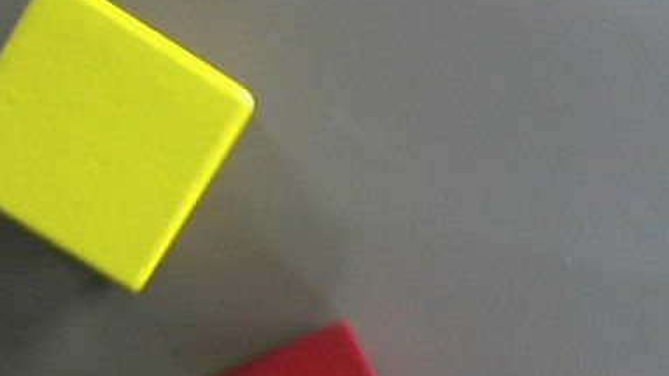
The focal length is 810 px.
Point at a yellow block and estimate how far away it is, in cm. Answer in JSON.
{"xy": [95, 135], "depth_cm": 16.9}
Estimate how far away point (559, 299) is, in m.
0.229
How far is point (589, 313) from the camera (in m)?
0.230
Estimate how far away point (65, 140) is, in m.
0.169
